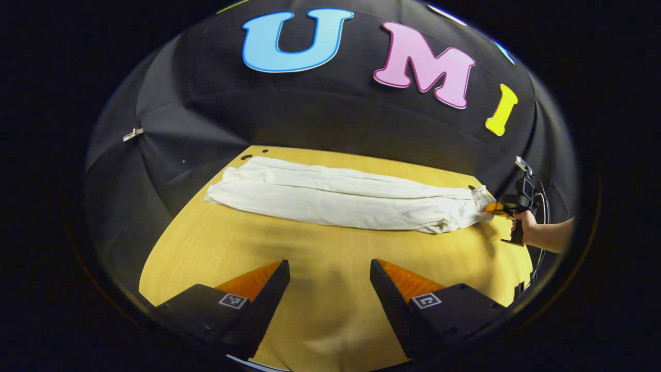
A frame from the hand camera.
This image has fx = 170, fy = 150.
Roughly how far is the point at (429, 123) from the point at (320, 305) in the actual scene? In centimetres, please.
Close to 62.9 centimetres.
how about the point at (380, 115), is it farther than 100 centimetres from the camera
no
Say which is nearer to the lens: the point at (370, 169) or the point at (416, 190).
The point at (416, 190), it seems.
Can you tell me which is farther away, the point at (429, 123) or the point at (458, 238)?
The more distant is the point at (429, 123).
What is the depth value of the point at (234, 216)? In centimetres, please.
It's about 31.4 centimetres away.
